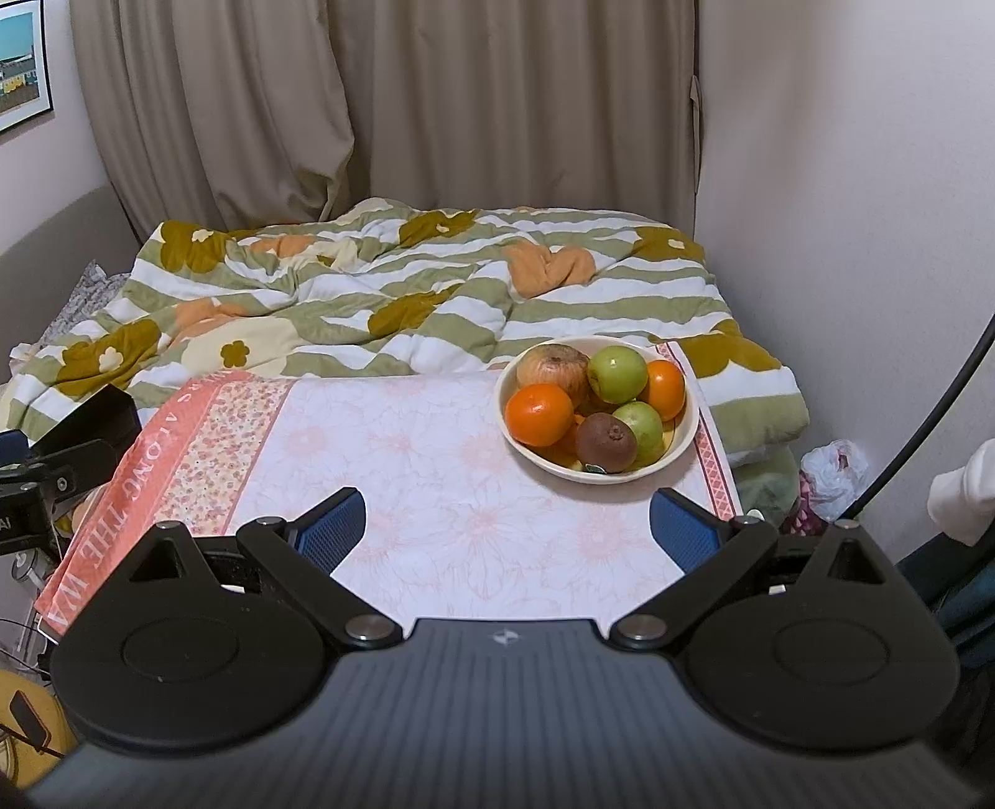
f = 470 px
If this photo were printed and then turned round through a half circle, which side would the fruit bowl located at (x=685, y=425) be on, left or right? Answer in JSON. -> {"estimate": "left"}
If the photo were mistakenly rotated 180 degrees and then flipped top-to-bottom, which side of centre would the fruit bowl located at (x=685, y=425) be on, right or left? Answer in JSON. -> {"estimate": "left"}
